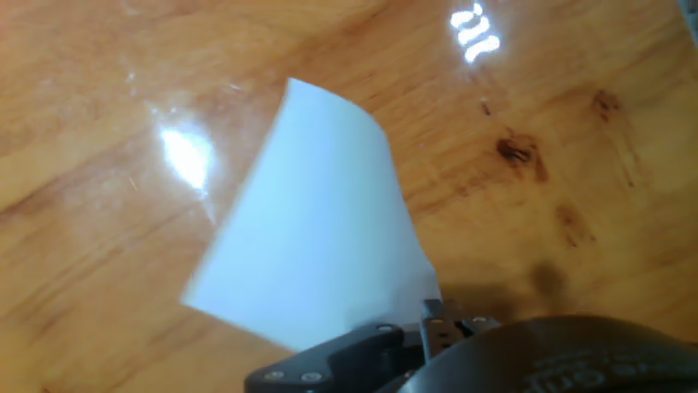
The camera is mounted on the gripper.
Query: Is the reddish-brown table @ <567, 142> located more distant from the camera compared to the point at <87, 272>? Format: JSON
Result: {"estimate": true}
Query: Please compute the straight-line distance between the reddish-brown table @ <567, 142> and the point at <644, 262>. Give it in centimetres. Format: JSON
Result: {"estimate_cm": 13.8}
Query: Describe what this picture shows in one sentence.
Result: A dark gripper holds a blank white piece of paper above a glossy, knotted wooden surface with bright light reflections.
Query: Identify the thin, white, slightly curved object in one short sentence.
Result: It is a piece of paper.
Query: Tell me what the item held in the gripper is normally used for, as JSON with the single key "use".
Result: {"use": "writing, drawing or printing on"}
